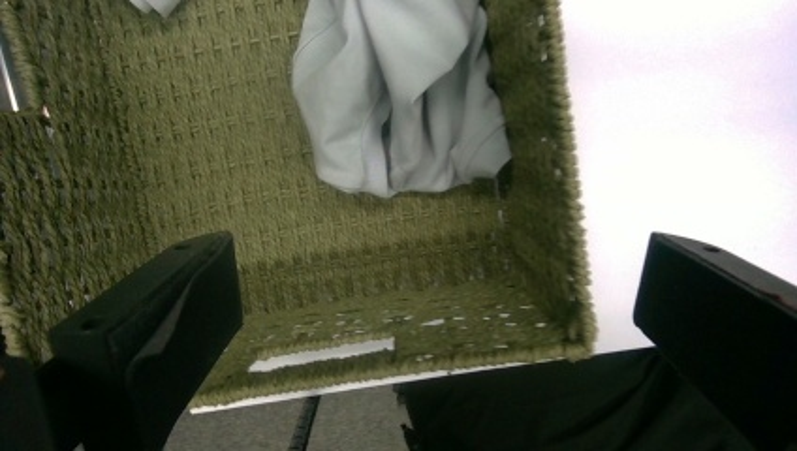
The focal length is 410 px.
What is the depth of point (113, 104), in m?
0.268
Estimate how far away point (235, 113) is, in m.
0.274
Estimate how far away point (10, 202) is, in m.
0.187
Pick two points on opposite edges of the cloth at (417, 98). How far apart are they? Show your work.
Actual size ≈ 11.7 cm
Edges: (296, 98), (497, 98)
Size in pixels = 497 - 296 = 201 px
